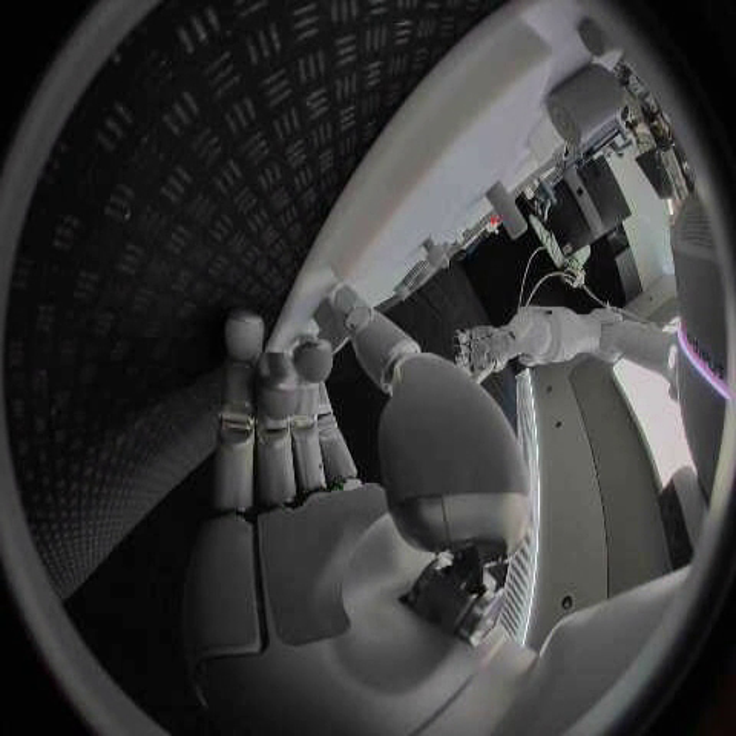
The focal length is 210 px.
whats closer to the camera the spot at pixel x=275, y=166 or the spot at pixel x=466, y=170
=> spot at pixel x=275, y=166
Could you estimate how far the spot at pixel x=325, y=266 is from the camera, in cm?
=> 8.7
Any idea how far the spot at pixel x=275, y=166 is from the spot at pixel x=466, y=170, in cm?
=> 7.5
